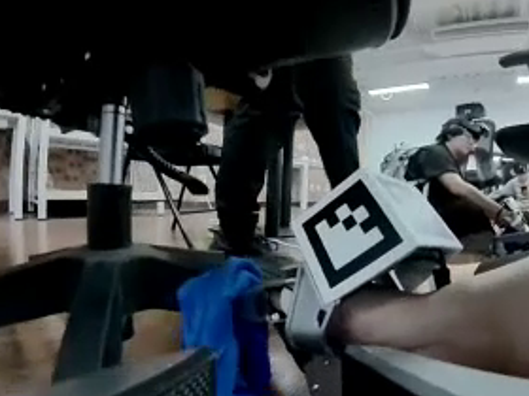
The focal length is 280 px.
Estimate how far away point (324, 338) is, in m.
0.16
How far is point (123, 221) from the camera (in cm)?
29.1
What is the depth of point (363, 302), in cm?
16.7
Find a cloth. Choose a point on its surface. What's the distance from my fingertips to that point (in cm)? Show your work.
Where the fingertips would meet: at (297, 336), depth ≈ 11.0 cm
Cloth: at (227, 321), depth ≈ 24.2 cm
Ahead = object depth − fingertip depth = 24.2 − 11.0 = 13.2 cm
Right of the fingertips ≈ -5.3 cm
Down from the fingertips ≈ 5.0 cm
Distance = √(ahead² + right² + down²) = √(13.2² + (-5.3)² + 5.0²) = 15.1 cm
